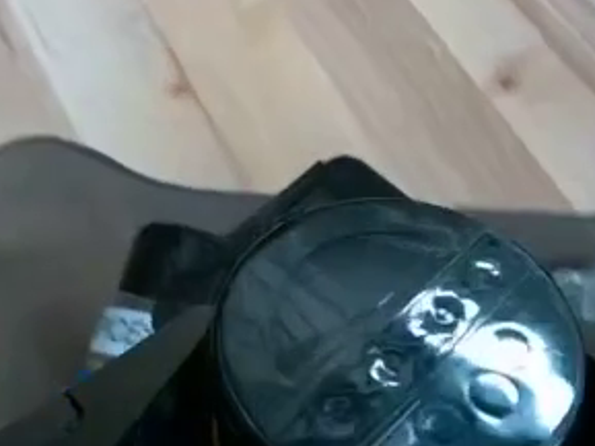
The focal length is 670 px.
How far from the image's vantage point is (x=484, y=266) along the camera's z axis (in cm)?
8.8

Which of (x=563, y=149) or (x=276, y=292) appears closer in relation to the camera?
(x=276, y=292)

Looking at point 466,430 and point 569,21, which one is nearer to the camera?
point 466,430

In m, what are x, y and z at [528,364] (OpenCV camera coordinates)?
(0.027, 0.017, 0.078)

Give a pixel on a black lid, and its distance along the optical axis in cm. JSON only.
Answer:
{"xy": [396, 344], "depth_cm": 8.0}

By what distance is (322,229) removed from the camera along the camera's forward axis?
0.303ft

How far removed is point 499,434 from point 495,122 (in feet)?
0.59

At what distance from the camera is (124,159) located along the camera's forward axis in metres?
0.25

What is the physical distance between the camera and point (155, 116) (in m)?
0.25

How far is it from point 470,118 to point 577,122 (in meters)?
0.04

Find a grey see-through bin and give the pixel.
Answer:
[15, 251]

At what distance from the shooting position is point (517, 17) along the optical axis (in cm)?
25.0

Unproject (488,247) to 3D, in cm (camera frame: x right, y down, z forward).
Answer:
(2.6, 0.3, 9.0)

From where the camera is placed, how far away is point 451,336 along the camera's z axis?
0.265 ft

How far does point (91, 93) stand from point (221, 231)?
0.08 m

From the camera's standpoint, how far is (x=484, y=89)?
9.51 inches

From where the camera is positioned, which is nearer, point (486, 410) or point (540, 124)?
point (486, 410)

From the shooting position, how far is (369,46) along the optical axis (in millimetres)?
251
